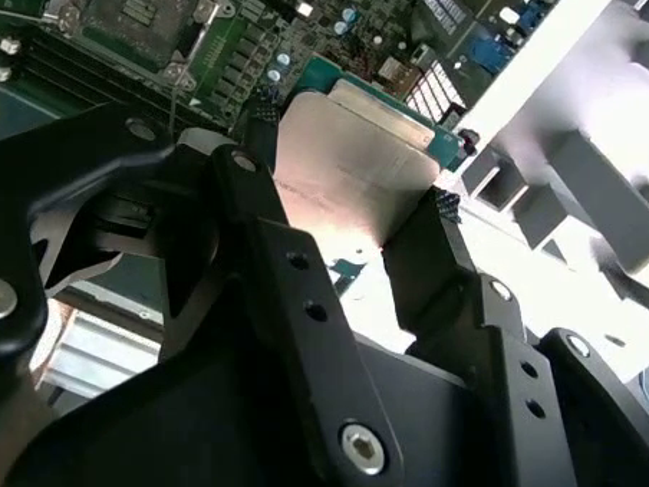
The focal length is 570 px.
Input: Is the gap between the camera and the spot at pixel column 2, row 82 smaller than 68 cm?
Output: Yes
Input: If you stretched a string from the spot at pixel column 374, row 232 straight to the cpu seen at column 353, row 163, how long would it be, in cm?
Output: Somewhere around 2.1 cm.
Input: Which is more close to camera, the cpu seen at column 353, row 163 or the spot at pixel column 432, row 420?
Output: The spot at pixel column 432, row 420 is closer.
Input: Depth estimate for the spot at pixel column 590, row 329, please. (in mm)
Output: Depth: 533 mm.
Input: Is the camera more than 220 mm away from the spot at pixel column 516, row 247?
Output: Yes
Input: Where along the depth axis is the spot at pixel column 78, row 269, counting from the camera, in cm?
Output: It's about 9.9 cm away.
